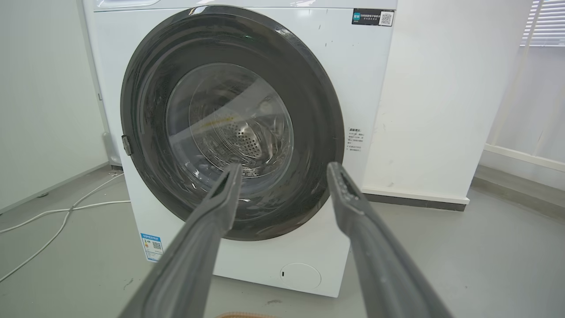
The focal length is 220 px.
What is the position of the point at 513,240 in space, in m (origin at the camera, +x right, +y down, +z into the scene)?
(1.012, 0.367, 0.883)

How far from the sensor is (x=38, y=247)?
0.791m

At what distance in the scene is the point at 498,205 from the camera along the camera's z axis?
1.133 meters

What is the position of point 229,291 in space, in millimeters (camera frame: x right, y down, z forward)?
(-157, 423, 670)

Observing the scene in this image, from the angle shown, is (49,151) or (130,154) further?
(49,151)

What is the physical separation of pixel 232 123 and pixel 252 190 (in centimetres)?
17.0

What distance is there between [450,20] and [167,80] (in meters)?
1.057

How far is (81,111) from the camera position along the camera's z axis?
1.162m

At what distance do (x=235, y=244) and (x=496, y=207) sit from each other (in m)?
1.386

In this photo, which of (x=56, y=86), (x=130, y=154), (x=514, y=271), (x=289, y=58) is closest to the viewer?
(x=289, y=58)

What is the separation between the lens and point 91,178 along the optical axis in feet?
4.160

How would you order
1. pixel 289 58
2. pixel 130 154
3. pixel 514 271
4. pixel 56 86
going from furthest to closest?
1. pixel 56 86
2. pixel 514 271
3. pixel 130 154
4. pixel 289 58

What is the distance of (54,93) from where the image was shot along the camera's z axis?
1022 mm

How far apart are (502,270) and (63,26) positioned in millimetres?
2165

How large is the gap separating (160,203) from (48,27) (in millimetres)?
1097

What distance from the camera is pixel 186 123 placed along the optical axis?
0.532 metres

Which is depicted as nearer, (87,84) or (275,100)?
(275,100)

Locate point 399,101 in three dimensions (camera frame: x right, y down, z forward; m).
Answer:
(0.536, -0.245, 0.972)

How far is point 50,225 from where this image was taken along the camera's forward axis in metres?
0.913

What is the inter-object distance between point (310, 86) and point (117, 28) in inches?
17.12

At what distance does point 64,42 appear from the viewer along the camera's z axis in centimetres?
102.5

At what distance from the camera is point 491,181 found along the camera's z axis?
128.7 centimetres
